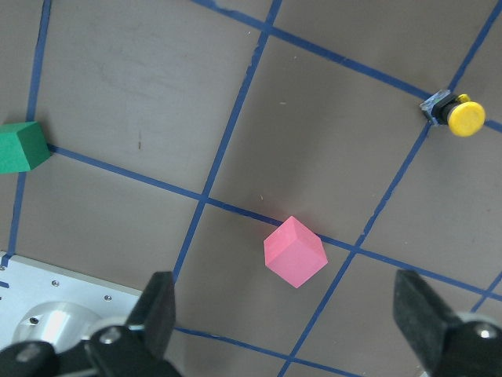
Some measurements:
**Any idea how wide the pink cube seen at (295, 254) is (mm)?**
Around 79 millimetres

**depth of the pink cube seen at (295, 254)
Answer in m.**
Around 0.480 metres

